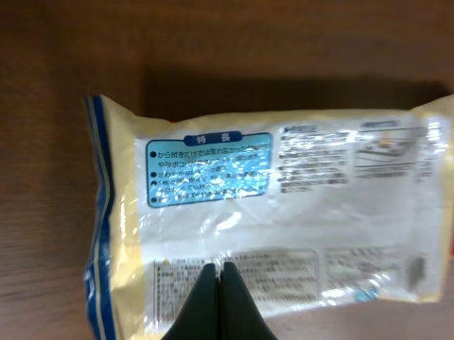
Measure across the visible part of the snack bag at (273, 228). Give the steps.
Real size: about 10.4 cm
Edges: (273, 111), (273, 314)
Size in pixels = 314 - 111 = 203 px
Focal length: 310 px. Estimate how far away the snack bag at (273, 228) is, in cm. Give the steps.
Depth = focal length * real size / size in pixels = 310 * 10.4 / 203 = 15.9 cm
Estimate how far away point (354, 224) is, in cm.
16.3
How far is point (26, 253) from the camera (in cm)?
17.3
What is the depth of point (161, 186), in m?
0.14
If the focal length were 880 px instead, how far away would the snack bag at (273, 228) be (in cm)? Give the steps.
Depth = focal length * real size / size in pixels = 880 * 10.4 / 203 = 45.1 cm
